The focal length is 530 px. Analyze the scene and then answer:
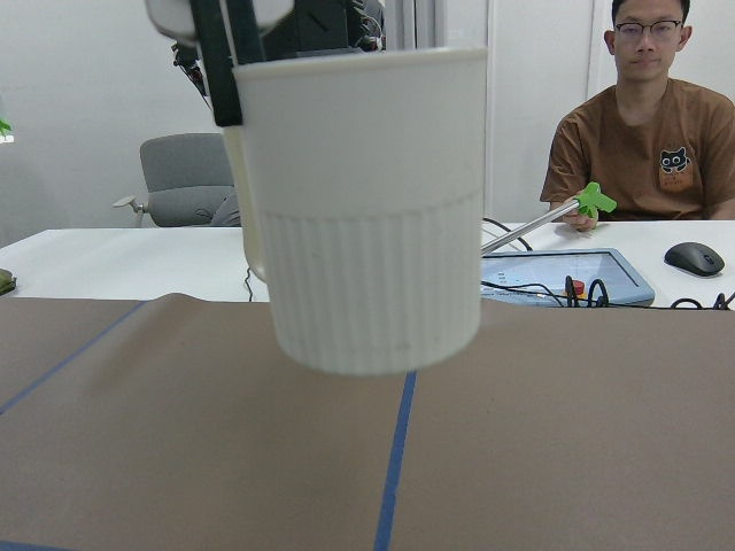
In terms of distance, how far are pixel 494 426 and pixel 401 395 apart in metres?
0.09

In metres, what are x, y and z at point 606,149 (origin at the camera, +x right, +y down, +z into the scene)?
(0.661, -0.345, 1.474)

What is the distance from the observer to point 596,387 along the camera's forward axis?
0.49 meters

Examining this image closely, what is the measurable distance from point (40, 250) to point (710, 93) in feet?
5.92

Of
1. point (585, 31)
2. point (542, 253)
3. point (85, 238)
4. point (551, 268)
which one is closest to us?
point (551, 268)

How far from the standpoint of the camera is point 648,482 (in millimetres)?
383

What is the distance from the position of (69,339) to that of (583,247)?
0.96m

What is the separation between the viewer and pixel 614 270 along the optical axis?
36.43 inches

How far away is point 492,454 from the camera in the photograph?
1.386ft

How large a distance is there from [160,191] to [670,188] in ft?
7.02

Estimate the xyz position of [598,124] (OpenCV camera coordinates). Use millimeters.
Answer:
(642, -417, 1481)

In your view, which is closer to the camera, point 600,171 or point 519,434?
point 519,434

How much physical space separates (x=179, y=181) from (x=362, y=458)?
239.4cm

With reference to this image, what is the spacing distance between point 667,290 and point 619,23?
821 millimetres

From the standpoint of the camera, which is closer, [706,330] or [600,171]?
[706,330]

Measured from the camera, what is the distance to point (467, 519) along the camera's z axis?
0.36 m

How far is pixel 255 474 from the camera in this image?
41.8 centimetres

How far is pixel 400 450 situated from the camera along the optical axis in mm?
432

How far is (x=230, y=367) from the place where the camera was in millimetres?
571

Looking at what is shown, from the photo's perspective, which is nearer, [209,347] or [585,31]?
[209,347]

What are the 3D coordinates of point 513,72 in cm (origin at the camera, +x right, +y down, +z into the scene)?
(63.1, -87.6, 231.2)

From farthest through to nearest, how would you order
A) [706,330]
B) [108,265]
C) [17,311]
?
[108,265] > [17,311] > [706,330]

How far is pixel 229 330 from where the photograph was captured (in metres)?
0.66
